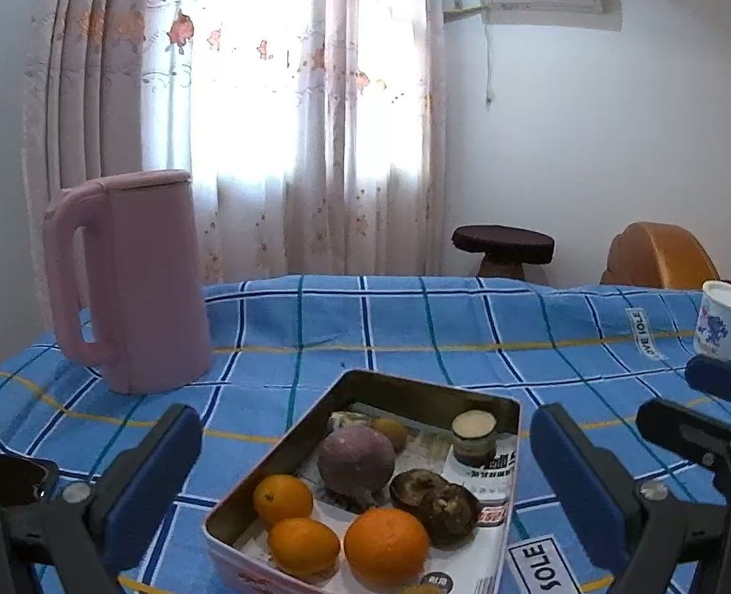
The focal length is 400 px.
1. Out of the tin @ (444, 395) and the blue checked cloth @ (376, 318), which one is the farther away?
blue checked cloth
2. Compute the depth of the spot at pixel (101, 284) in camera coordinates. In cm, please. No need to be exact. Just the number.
31
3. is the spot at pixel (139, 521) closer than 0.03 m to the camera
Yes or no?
No
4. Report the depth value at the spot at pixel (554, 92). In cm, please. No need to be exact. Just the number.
211
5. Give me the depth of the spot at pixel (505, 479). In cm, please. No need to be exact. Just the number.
25
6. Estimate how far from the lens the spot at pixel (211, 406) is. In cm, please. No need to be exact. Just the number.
34
